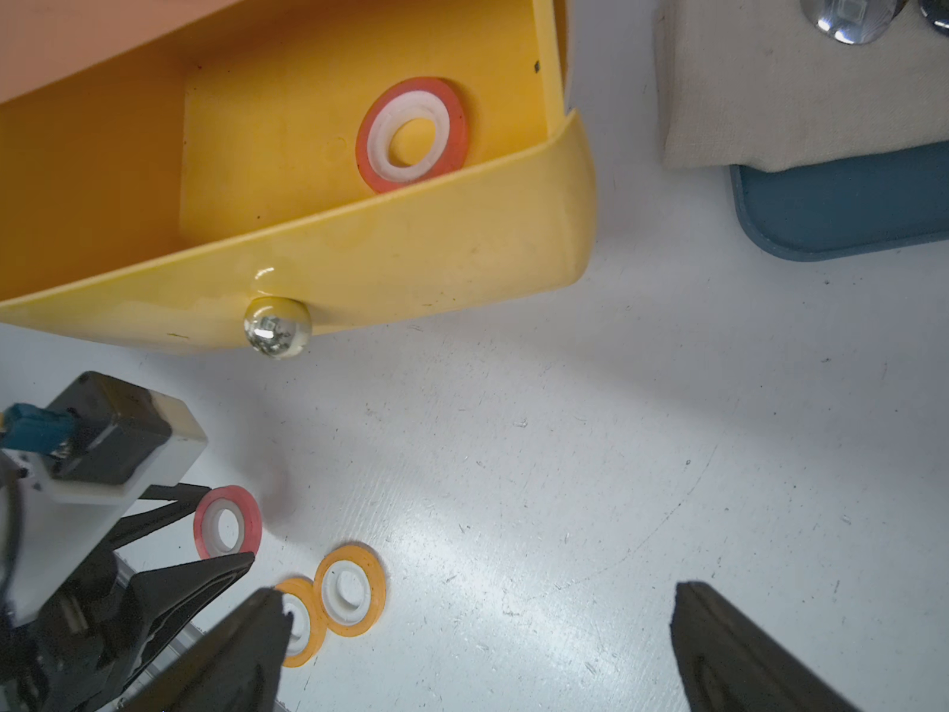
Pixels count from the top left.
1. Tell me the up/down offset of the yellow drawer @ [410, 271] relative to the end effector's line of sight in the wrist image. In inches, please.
2 inches up
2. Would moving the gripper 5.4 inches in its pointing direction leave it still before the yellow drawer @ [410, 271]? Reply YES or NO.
NO
